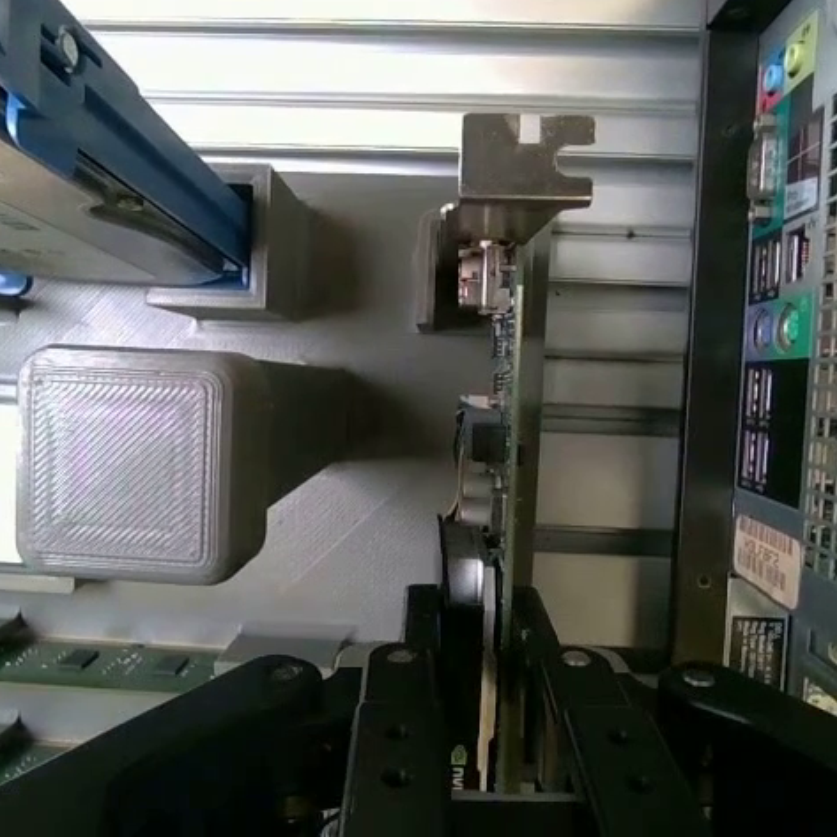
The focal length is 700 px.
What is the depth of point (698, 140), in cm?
20.3
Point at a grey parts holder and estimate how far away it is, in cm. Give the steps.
Location: (158, 455)
Endpoints: (177, 583), (184, 351)
Size in pixels = √((184 − 177)² + (583 − 351)²) = 232 px
Actual size ≈ 2.8 cm
Depth = focal length × actual size ÷ size in pixels = 700 × 2.8 ÷ 232 = 8.4 cm
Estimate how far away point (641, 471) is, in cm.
22.6
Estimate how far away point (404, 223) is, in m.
0.22
